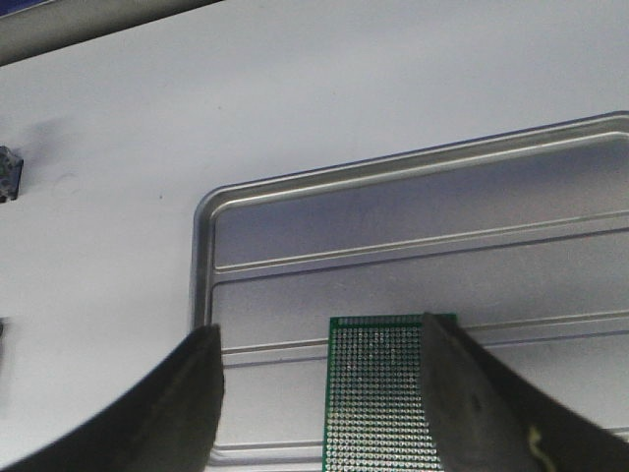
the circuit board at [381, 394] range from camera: 21 centimetres
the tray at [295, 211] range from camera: 26 centimetres
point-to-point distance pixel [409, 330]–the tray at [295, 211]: 9 centimetres
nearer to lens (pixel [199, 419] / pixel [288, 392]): pixel [199, 419]
